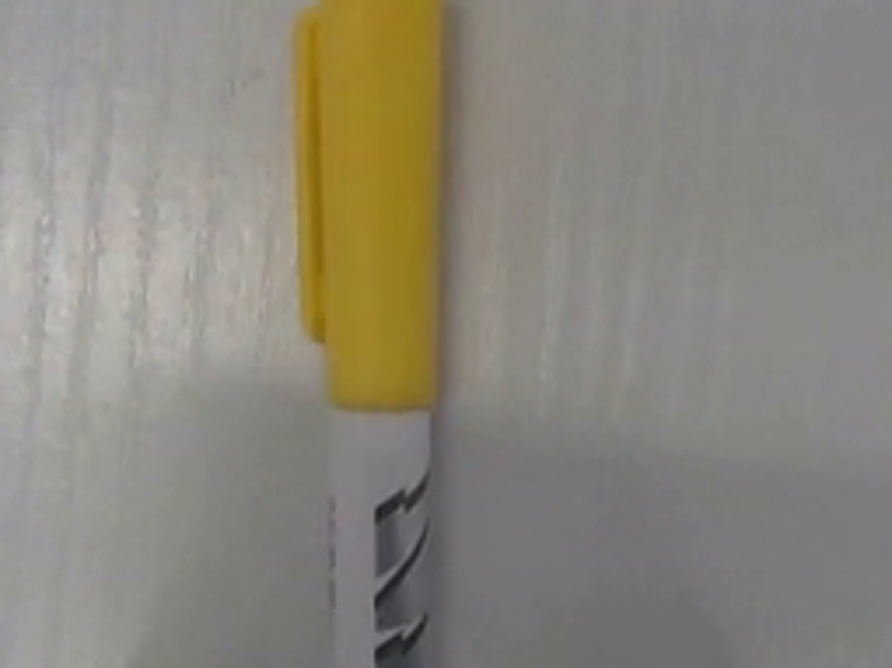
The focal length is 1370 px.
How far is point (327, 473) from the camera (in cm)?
14.3
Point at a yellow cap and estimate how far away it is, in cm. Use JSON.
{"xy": [365, 54], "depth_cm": 12.6}
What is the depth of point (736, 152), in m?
0.137
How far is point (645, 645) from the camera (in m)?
0.148
